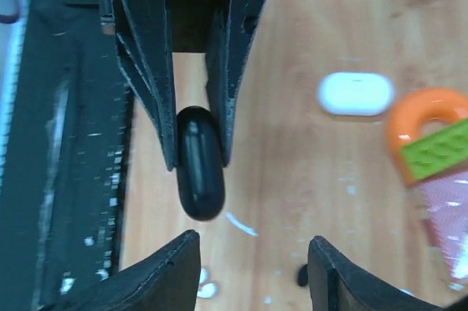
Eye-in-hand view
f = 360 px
Are the gripper and the white oval case near (354, 92) aligned to within 0.04 m? Write 1 for yes and 0 for no.
0

The green brick near (460, 143) closer than 0.51 m to the fingertips? Write 1 for yes and 0 for no.
1

distance from camera to the white oval case near (354, 92) in meters? Roughly is fine. Number only.
0.32

Compute the lateral displacement of the white bud near (207, 289) from the center of the fingertips. [meters] Roughly is fine.
0.05 left

remaining end effector advance to the white bud near (207, 289) in meters? Roughly is fine. Number only.
0.06

